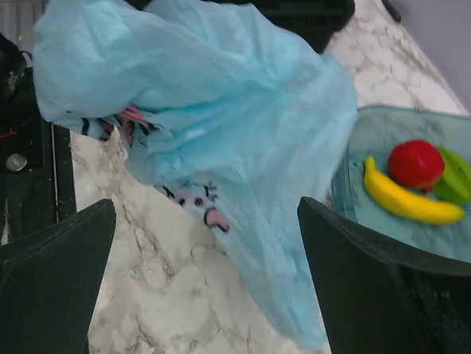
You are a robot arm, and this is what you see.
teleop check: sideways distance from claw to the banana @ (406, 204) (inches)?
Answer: That's 11.1 inches to the right.
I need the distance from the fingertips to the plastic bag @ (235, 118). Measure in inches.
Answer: roughly 3.4 inches
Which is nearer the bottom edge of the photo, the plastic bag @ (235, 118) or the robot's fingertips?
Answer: The robot's fingertips are closer to the bottom edge than the plastic bag @ (235, 118).
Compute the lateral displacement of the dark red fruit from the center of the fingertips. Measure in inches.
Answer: About 11.6 inches to the right.
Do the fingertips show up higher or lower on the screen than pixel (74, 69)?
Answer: In the picture, the fingertips appear lower than pixel (74, 69).
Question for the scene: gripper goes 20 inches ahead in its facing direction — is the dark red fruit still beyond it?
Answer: No
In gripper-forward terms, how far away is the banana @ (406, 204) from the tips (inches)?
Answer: 6.4 inches ahead.
